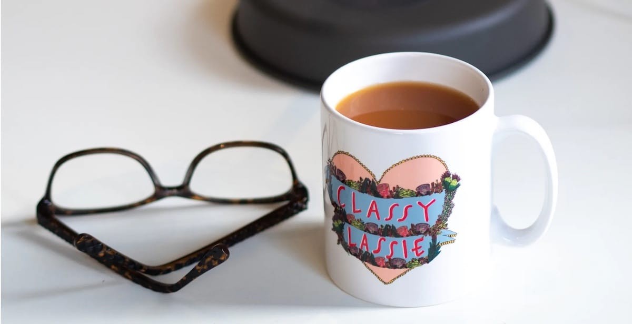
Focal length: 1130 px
(1) Which object is longer along its longest side, the glasses lens near (241, 173) or the mug rim?
Solution: mug rim
(2) So how far away from us is the brown liquid in this picture, in centimetres? A rough figure will do.
Solution: 54
(3) What's the distance between the glasses temple arm near (202, 252) and the mug rim near (412, 130), in centimetres? A rough figure will do.
Solution: 14
(4) Report the longest visible dimension of the eyeglasses. (in centimetres) A rough figure will do.
Solution: 14
(5) Need to know how long the brown liquid is before moving on. (in centimetres) A rough figure will do.
Solution: 7
